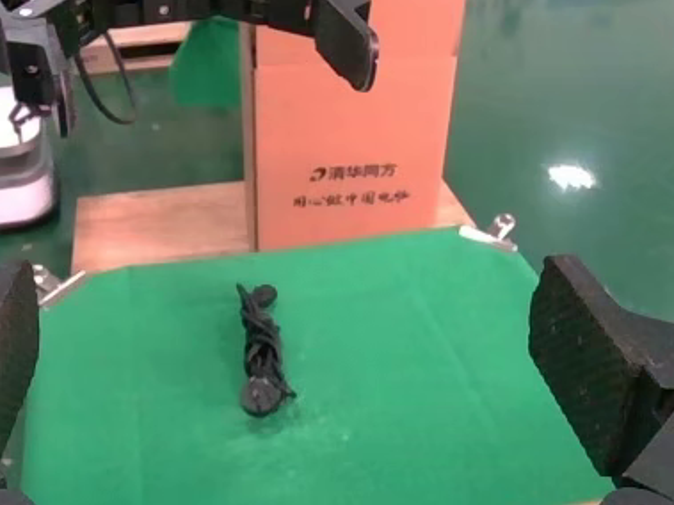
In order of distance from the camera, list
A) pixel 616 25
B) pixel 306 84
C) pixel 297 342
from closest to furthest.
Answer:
pixel 297 342 → pixel 306 84 → pixel 616 25

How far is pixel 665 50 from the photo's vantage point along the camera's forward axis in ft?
10.125

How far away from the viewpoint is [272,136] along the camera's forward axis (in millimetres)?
1541

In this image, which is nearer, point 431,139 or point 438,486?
point 438,486

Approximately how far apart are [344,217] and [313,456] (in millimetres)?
1001

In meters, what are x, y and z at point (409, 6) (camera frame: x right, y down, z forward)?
(0.132, -0.460, 1.468)

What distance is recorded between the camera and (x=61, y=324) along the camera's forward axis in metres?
0.850

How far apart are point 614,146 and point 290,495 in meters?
2.089

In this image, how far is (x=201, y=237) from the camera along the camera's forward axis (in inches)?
82.80

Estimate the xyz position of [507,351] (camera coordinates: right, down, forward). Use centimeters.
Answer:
(17.7, 10.4, 85.0)

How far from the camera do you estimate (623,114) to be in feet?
8.758

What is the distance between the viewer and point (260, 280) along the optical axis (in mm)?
931

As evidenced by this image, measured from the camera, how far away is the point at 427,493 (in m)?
0.696

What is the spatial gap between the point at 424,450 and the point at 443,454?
1.8 centimetres

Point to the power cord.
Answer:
[258,352]

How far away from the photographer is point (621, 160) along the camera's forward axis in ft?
7.981

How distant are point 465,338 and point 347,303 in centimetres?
13.7

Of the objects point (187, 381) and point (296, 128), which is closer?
point (187, 381)
